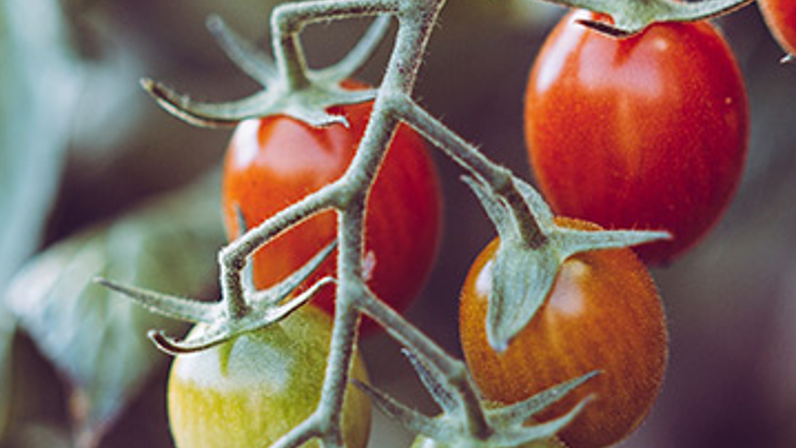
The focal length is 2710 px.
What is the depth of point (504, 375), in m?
0.34
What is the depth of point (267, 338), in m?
0.34
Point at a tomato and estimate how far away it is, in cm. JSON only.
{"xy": [637, 129], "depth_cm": 35.8}
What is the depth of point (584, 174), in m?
0.37
